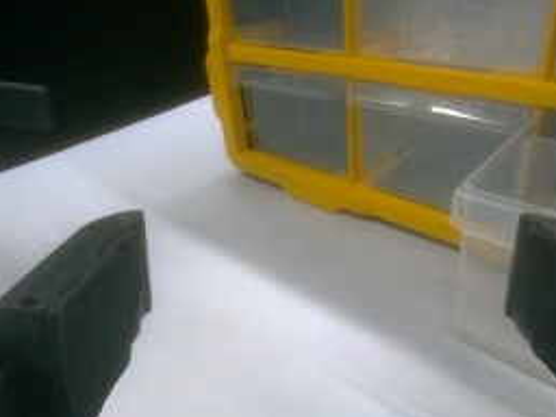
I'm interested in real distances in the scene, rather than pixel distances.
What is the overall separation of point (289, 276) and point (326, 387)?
0.290 feet

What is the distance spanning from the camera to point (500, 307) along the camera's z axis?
0.198 meters

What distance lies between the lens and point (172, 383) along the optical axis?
9.62 inches

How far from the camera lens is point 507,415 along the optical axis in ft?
0.690

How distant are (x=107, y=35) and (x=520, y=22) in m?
0.463

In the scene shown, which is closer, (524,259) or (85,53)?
(524,259)

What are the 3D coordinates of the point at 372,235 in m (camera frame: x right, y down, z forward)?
(0.068, 0.019, 0.337)

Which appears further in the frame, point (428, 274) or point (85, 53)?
point (85, 53)

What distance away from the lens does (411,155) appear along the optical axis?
0.314 metres

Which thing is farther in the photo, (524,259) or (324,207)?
(324,207)

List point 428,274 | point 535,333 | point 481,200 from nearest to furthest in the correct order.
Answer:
point 535,333, point 481,200, point 428,274

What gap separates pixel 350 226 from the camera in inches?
13.80

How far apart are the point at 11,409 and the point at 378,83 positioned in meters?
0.275

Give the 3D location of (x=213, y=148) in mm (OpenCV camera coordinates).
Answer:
(-67, -63, 499)

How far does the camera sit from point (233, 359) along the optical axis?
0.253 m

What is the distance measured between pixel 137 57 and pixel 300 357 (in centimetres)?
46.4

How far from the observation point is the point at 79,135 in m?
0.564

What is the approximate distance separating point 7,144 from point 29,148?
0.88 inches

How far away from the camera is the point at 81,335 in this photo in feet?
0.226

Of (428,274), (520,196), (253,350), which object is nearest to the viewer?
(520,196)

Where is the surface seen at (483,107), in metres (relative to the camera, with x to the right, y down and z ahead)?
(0.111, -0.055, 0.254)

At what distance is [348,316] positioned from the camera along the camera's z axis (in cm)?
27.3

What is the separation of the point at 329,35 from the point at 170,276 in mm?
195
